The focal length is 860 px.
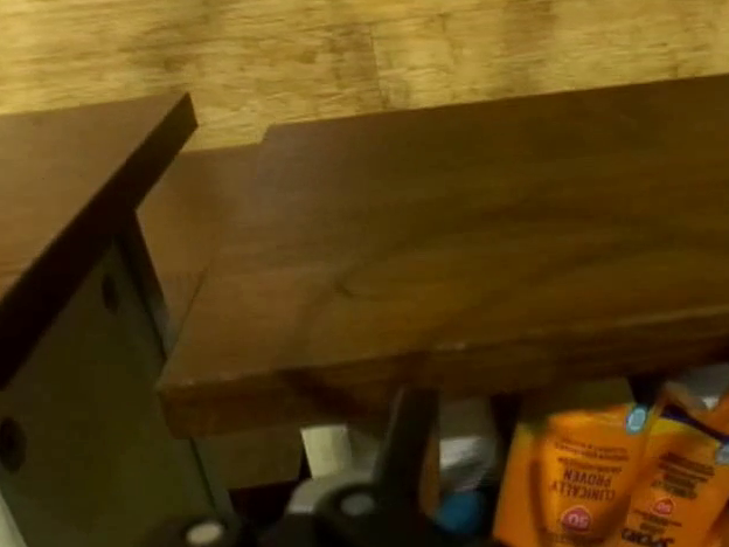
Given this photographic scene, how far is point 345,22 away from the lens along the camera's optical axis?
1.12 metres

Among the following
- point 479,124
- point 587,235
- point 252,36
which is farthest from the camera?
point 252,36

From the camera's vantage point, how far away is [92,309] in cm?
31.9

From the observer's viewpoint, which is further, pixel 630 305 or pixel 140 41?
pixel 140 41

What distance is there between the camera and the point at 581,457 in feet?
1.11

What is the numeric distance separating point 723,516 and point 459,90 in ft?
2.73

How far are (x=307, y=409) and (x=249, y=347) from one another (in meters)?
0.02

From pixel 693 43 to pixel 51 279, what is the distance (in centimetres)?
107.1

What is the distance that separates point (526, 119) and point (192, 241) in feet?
1.96

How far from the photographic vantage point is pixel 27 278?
0.732ft

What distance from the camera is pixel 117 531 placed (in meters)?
0.31

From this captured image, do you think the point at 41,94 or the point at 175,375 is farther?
the point at 41,94

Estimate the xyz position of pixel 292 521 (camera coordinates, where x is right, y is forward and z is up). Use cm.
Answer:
(-1.0, 12.3, -3.5)

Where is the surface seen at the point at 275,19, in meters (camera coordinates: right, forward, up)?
(-0.106, 1.116, 0.314)

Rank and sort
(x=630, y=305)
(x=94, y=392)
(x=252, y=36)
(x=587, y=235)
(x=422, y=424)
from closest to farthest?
(x=422, y=424) → (x=630, y=305) → (x=587, y=235) → (x=94, y=392) → (x=252, y=36)

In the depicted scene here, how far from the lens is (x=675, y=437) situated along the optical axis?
1.220 ft

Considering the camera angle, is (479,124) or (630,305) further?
(479,124)

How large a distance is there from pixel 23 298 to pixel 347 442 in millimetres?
86

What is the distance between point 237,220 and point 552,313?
0.13 m

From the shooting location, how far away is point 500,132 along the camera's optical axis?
0.34m

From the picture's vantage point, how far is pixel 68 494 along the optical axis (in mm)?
278

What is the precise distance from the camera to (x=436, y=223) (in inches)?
10.44

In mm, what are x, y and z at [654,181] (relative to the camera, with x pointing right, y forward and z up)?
(94, 271, 30)
